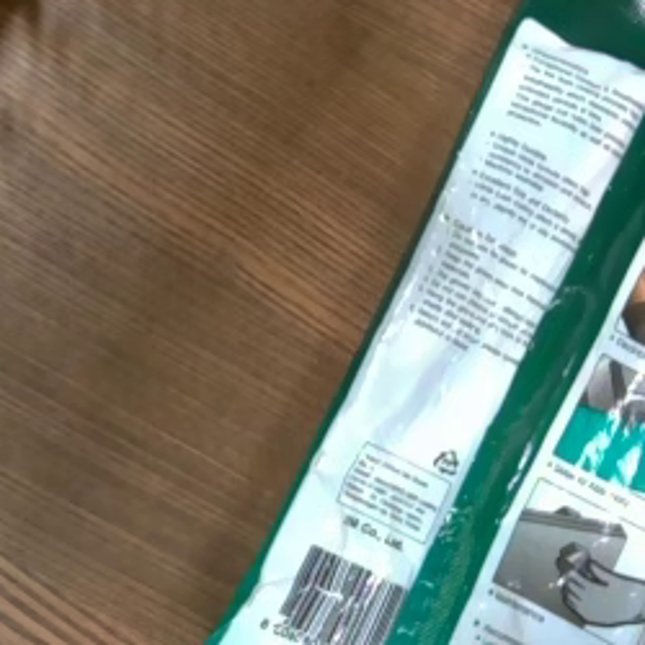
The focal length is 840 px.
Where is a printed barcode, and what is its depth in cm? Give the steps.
Location: (341, 605)
Opposite edges: (292, 588), (388, 633)
Span in the image = √((388 − 292)² + (633 − 588)²) = 106 px
Physical span ≈ 3.5 cm
Distance = focal length × physical span / span in the image = 840 × 3.5 / 106 = 27.7 cm
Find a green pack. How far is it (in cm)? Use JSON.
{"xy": [426, 641], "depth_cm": 27.2}
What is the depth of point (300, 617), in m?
0.268
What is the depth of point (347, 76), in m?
0.296
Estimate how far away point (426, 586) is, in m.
0.273
